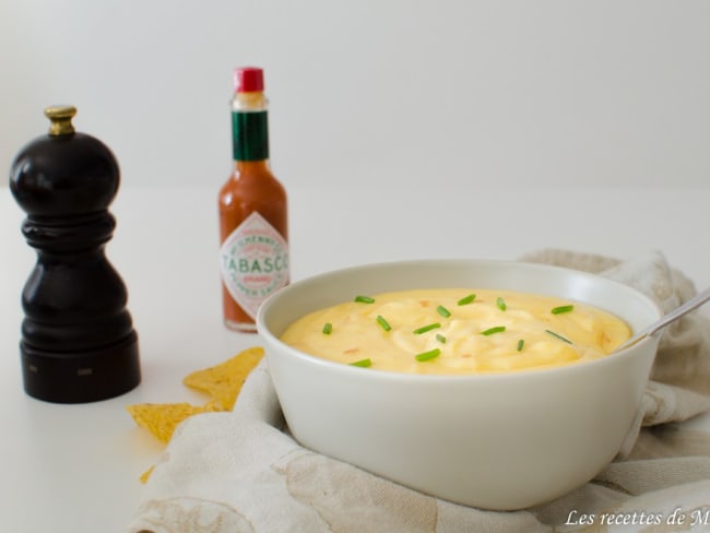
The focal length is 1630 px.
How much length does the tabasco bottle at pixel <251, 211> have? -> roughly 0.138 m
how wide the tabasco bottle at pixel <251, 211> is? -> roughly 0.034 m
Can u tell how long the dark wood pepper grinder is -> roughly 0.134 m
